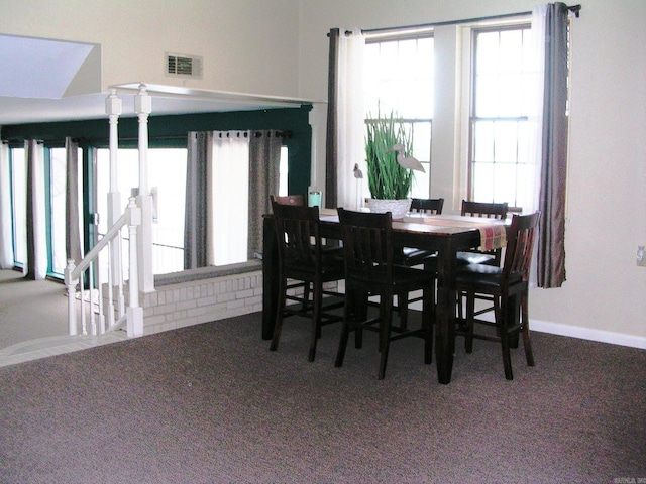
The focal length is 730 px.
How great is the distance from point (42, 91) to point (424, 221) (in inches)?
144

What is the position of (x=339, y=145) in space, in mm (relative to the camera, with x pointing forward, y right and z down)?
(6348, 144, -836)

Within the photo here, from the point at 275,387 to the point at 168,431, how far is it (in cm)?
77

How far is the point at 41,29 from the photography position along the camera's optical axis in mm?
4871

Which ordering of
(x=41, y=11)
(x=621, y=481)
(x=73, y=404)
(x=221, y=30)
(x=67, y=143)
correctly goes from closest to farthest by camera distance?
(x=621, y=481) < (x=73, y=404) < (x=41, y=11) < (x=221, y=30) < (x=67, y=143)

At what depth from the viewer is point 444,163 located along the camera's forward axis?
5.91 meters

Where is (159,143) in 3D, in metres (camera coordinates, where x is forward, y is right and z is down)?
(8.98, -2.00, -1.21)

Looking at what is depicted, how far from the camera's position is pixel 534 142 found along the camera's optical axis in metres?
5.22

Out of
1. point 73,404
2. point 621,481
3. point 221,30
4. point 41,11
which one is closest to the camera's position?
point 621,481

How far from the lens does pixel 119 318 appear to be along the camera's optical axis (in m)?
5.28

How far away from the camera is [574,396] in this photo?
399 cm

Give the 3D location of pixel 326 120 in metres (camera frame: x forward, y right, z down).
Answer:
(6.69, 0.03, -1.11)

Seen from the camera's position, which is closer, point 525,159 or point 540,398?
point 540,398

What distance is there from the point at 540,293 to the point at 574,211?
0.68 metres

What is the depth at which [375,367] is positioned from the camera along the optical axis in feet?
14.7

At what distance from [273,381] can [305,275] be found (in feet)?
2.49

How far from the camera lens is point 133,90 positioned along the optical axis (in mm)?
5391

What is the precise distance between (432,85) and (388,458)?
364 cm

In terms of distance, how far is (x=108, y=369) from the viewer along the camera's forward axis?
14.5ft

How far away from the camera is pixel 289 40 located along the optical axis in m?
6.69

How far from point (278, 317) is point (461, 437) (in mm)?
1700

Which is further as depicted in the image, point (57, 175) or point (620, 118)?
point (57, 175)

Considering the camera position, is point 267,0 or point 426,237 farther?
point 267,0
